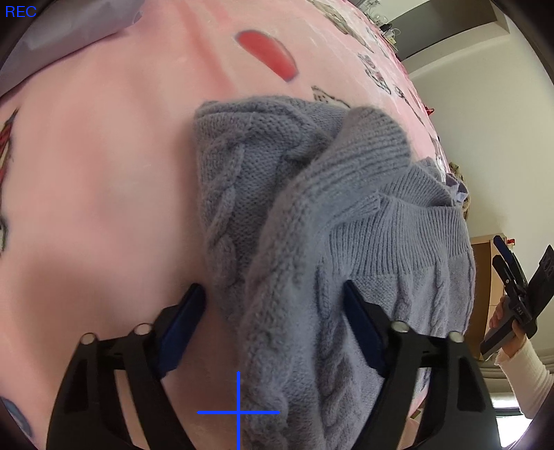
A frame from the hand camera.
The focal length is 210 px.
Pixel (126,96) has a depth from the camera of nine centimetres.
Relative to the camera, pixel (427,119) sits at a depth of fifty-four centimetres.
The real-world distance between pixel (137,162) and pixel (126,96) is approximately five centimetres.
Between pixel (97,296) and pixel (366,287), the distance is sixteen centimetres.
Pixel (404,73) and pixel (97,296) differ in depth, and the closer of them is pixel (97,296).
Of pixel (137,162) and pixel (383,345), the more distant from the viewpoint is pixel (137,162).
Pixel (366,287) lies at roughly thirteen centimetres from the camera.
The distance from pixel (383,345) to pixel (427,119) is eighty-three centimetres.
